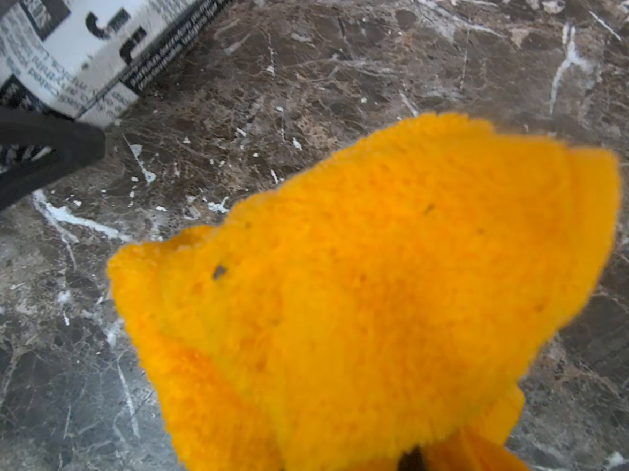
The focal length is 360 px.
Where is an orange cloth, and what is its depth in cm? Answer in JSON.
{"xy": [371, 294], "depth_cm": 6.4}
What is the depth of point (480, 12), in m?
0.273
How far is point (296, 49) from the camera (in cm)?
27.1
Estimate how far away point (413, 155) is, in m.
0.072
